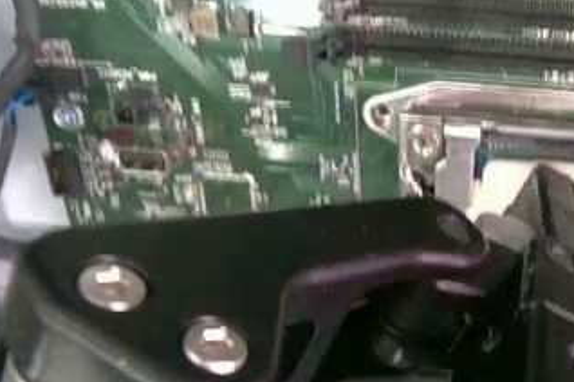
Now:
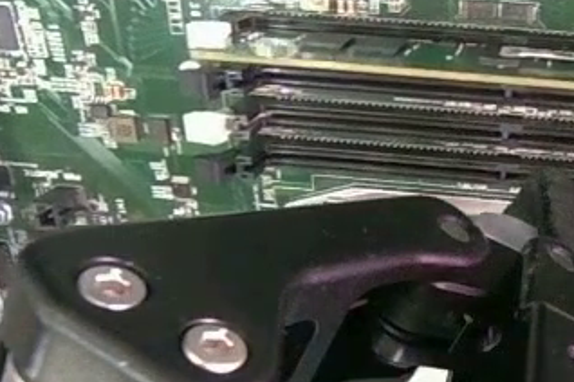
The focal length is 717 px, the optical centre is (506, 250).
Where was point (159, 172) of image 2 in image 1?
[237, 69]
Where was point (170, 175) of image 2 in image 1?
[248, 72]
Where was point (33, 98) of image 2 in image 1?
out of view
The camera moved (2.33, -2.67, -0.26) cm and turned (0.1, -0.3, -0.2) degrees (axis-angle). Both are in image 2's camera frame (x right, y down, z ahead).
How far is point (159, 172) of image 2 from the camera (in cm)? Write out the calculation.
In image 1: (237, 69)
Lens distortion: small
With the camera's turn undone = (237, 69) rotated by (-0.1, 0.3, 0.2) degrees = (242, 70)
Parallax in y = 70 - 172 = -102 px
Pixels from centre = 70 - 250 = -180 px
Depth = (focal length * move down - pixels from centre * move ahead) / parallax = (717 * (-2.67) - (-180) * (-0.26)) / (-102) = (-1914.39 - 46.8) / (-102) = -1961.19 / (-102) = 19.2 cm
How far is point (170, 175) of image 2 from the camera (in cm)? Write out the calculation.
In image 1: (248, 72)
Lens distortion: small
With the camera's turn undone = (248, 72) rotated by (-0.1, 0.3, 0.2) degrees = (253, 73)
Parallax in y = 73 - 175 = -102 px
Pixels from centre = 73 - 250 = -177 px
Depth = (focal length * move down - pixels from centre * move ahead) / parallax = (717 * (-2.67) - (-177) * (-0.26)) / (-102) = (-1914.39 - 46.02) / (-102) = -1960.41 / (-102) = 19.2 cm
